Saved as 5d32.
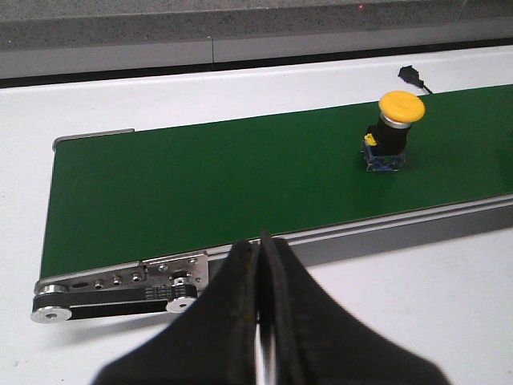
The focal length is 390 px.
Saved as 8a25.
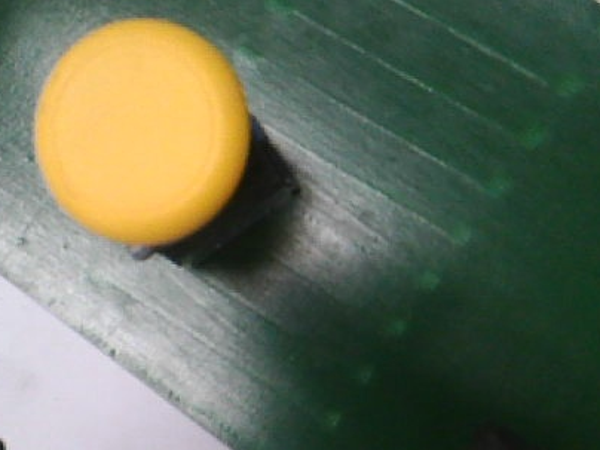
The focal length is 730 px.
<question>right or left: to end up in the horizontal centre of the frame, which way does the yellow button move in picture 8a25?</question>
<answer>right</answer>
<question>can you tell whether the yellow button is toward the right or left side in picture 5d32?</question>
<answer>right</answer>
